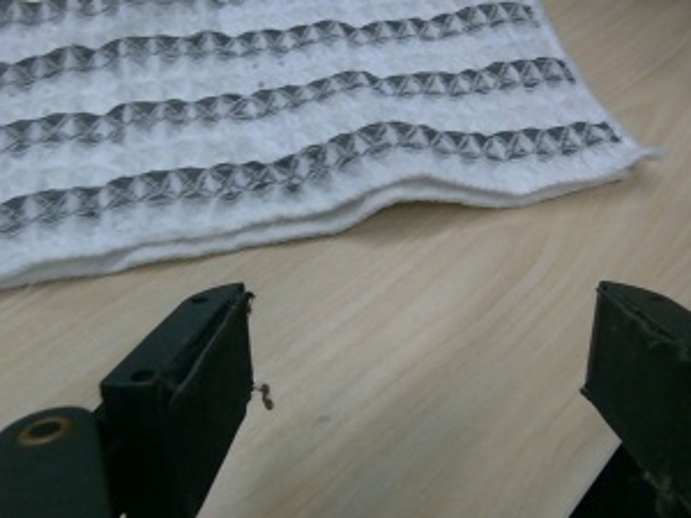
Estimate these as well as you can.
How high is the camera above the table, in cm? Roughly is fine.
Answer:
12 cm
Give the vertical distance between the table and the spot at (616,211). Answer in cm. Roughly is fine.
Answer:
0 cm
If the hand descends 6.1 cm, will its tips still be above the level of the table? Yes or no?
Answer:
no
